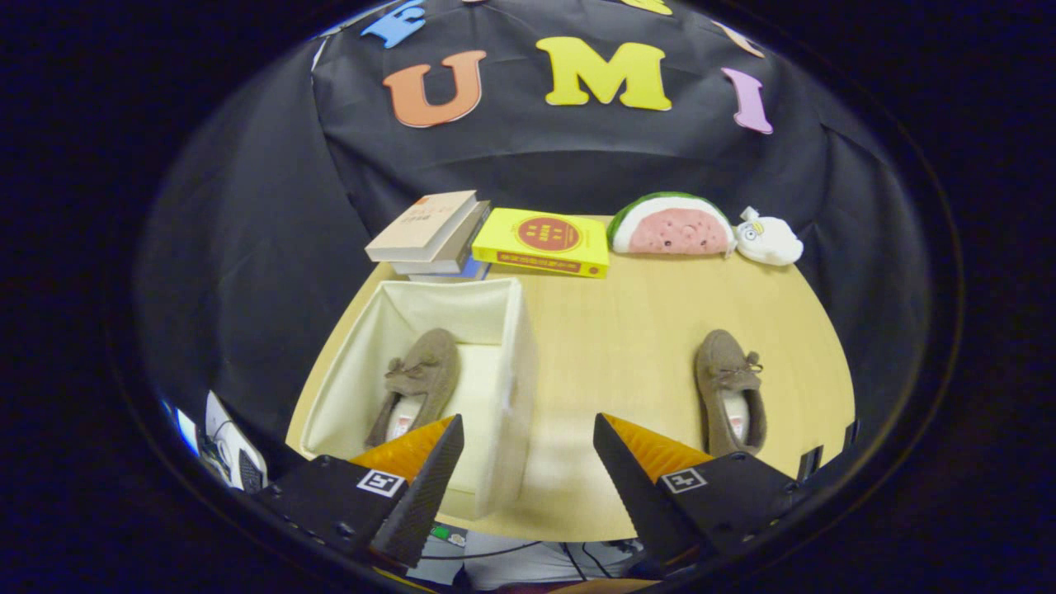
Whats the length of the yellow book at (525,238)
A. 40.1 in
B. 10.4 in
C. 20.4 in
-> B.
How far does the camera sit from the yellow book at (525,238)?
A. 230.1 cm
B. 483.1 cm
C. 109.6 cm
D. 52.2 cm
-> D.
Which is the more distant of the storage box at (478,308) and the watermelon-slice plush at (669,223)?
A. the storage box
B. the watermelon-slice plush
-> B.
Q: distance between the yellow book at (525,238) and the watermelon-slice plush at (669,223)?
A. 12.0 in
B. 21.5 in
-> A.
